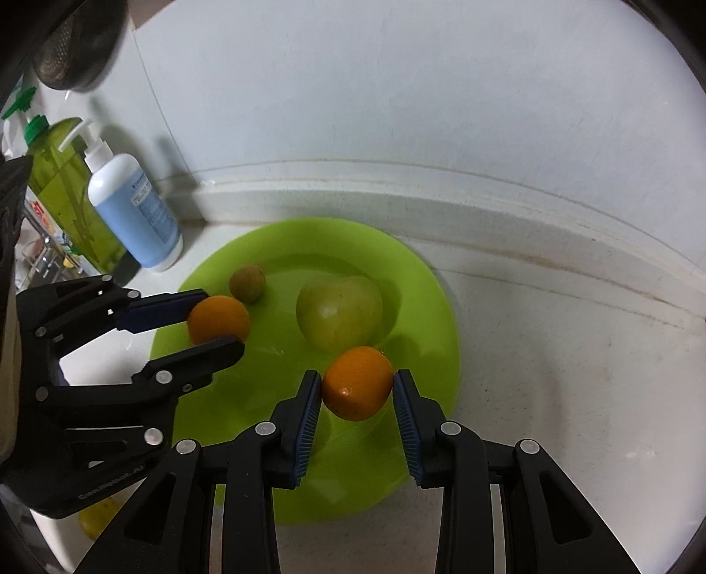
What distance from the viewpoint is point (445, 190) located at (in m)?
0.183

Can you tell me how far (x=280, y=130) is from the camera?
0.175 m

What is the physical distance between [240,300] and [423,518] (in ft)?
0.616

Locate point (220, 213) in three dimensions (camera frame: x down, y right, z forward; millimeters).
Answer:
(-96, -144, 253)

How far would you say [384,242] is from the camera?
196 millimetres

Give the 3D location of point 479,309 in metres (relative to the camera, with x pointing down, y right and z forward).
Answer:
(0.004, 0.089, 0.183)

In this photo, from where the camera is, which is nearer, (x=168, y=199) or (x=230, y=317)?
(x=230, y=317)

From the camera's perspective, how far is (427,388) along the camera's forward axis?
0.141 m

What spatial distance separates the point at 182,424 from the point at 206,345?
0.080 meters

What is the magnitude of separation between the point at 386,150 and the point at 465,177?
62mm

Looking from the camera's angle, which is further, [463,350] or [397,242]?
[397,242]

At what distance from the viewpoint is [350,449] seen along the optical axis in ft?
0.439

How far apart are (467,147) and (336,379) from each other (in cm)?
16.8

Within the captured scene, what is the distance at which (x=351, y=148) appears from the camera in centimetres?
17.9

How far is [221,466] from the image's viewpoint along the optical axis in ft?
0.201

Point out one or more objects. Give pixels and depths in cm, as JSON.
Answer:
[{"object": "green apple", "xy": [339, 311], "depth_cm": 13.9}, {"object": "counter", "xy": [551, 353], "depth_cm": 15.7}, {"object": "kiwi", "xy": [247, 283], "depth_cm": 18.1}]

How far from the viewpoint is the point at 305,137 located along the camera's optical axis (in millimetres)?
178

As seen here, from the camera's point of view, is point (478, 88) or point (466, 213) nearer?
point (478, 88)
